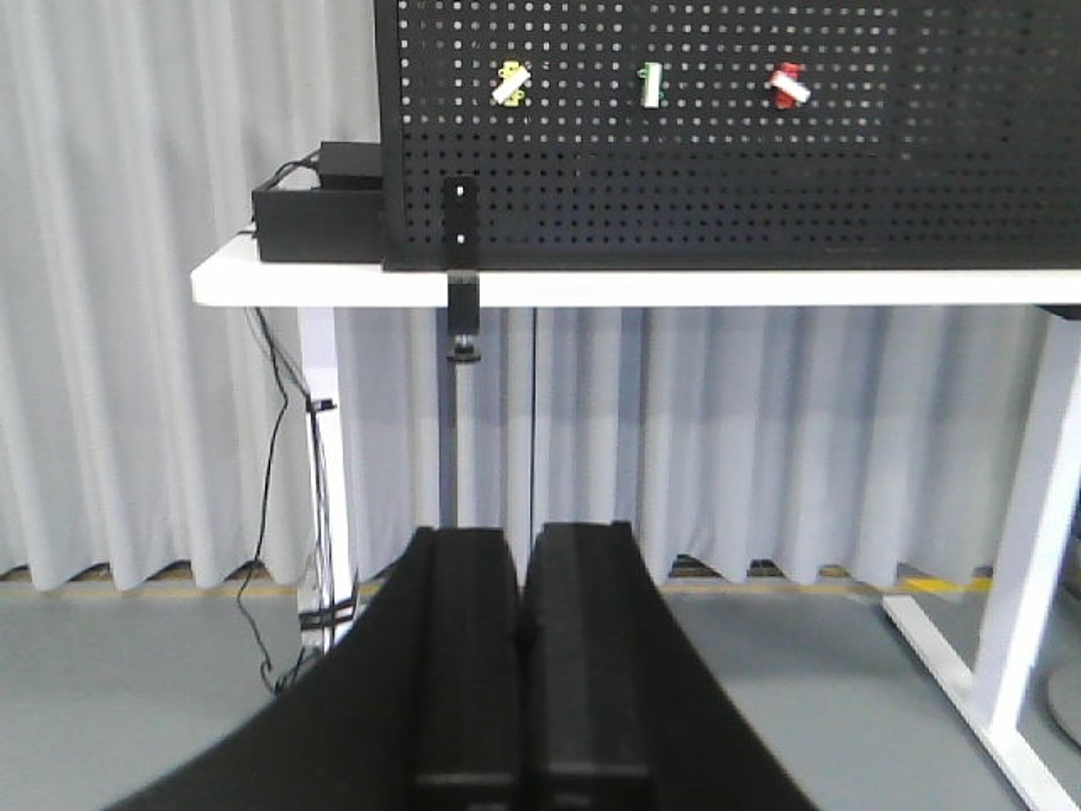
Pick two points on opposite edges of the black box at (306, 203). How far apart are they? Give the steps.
Actual size ≈ 12.4 cm
Endpoints: (254, 203), (382, 203)
Size in pixels = 382 − 254 = 128 px
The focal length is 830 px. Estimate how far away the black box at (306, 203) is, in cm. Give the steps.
Depth = focal length × actual size ÷ size in pixels = 830 × 12.4 ÷ 128 = 80.4 cm
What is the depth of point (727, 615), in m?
1.676
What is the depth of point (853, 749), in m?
1.362
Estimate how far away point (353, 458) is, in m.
1.622
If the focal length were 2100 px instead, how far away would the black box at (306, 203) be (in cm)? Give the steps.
Depth = focal length × actual size ÷ size in pixels = 2100 × 12.4 ÷ 128 = 203.4 cm
